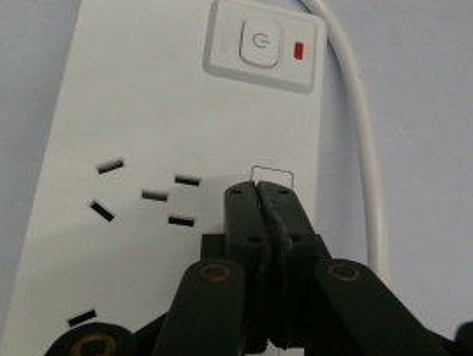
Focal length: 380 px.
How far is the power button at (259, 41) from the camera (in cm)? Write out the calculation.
True size ≈ 1.3 cm
Edge pixels: (242, 40), (279, 44)
Size in pixels = √((279 - 242)² + (44 - 40)²) = 37 px
Depth = focal length · true size / size in pixels = 380 · 1.3 / 37 = 13.4 cm
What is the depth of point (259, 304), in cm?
8.2
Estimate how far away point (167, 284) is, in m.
0.113
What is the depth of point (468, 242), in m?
0.163
